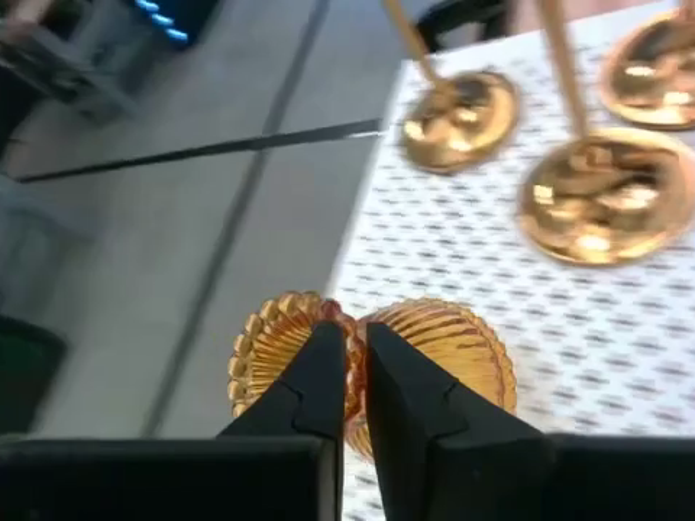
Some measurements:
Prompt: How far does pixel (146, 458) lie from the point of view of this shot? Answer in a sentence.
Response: It's about 3 cm away.

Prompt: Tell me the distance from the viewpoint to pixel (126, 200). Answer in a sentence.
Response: Its depth is about 244 cm.

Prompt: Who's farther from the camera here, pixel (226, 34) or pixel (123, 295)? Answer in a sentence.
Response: Pixel (226, 34) is further.

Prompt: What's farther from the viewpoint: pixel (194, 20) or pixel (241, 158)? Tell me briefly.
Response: Looks like pixel (194, 20).

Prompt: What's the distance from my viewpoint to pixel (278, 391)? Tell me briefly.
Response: Close to 7 cm.

